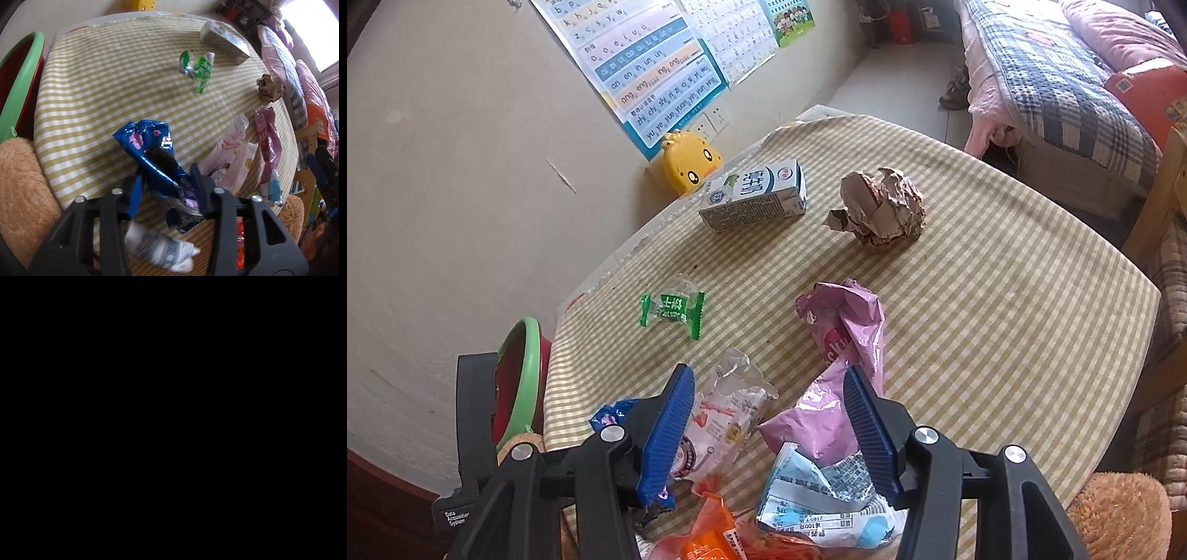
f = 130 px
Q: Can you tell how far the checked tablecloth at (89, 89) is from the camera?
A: The checked tablecloth at (89, 89) has a depth from the camera of 4.9 inches.
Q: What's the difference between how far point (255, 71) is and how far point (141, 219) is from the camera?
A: The difference in camera distance, point (255, 71) minus point (141, 219), is 5.8 inches.
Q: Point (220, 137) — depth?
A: By my estimate, point (220, 137) is 6.6 inches from the camera.
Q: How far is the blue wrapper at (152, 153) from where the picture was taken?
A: The depth of the blue wrapper at (152, 153) is 4.0 inches.
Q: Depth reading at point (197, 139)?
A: The distance from the camera to point (197, 139) is 6.2 inches.
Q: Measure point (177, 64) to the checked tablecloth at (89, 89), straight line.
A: The real-world distance between point (177, 64) and the checked tablecloth at (89, 89) is approximately 5.0 inches.
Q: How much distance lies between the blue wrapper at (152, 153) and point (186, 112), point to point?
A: The blue wrapper at (152, 153) and point (186, 112) are 3.1 inches apart.
